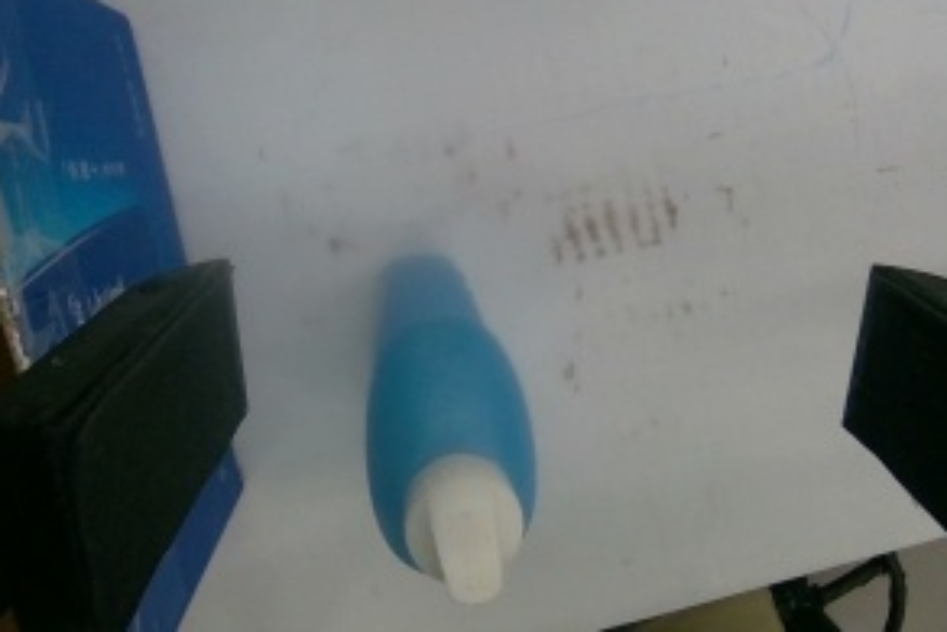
Query: Give me the depth of the white cap at (x=465, y=523). Reply in plain English.
Result: Seen from the camera, the white cap at (x=465, y=523) lies at a depth of 18.7 cm.
Query: Please work out how wide the white cap at (x=465, y=523) is. Reply in plain English.
Result: The white cap at (x=465, y=523) is approximately 3.1 cm in width.
